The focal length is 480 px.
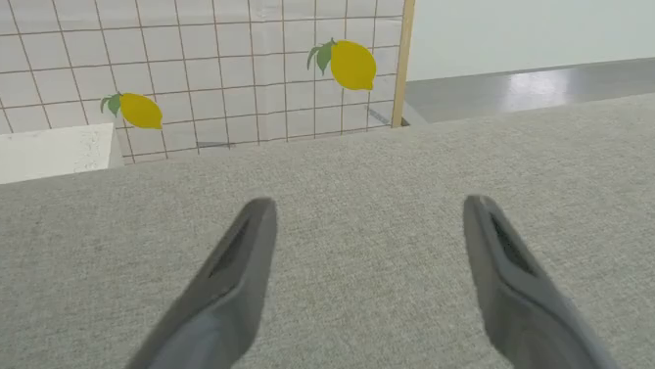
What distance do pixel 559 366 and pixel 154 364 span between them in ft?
0.20

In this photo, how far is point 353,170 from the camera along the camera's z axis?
0.26 metres

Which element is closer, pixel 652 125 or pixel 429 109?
pixel 652 125

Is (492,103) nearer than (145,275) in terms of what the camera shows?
No

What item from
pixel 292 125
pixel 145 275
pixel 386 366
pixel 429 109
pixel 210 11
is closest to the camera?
pixel 386 366

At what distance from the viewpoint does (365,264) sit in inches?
7.60

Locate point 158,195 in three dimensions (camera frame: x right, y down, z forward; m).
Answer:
(-0.083, 0.005, 0.240)

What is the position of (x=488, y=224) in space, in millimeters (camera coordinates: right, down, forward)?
(34, 8, 101)

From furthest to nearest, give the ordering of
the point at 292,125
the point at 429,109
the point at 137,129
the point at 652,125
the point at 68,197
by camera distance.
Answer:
the point at 429,109
the point at 292,125
the point at 137,129
the point at 652,125
the point at 68,197

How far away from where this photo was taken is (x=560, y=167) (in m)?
0.26

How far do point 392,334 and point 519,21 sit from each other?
1.04 metres

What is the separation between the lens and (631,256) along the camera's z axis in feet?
0.65

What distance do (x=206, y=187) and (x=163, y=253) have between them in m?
0.05

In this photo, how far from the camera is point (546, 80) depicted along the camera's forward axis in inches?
44.86

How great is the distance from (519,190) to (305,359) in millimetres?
145

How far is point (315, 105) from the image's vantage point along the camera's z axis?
2.633 ft

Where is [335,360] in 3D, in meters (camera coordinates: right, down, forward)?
(0.003, 0.057, 0.157)

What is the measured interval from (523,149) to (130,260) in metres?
0.22

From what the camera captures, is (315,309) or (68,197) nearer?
(315,309)

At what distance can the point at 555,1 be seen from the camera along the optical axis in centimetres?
103.2

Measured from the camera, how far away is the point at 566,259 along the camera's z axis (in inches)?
7.73

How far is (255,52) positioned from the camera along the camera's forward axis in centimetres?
72.3

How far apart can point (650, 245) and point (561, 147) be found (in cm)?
9.4
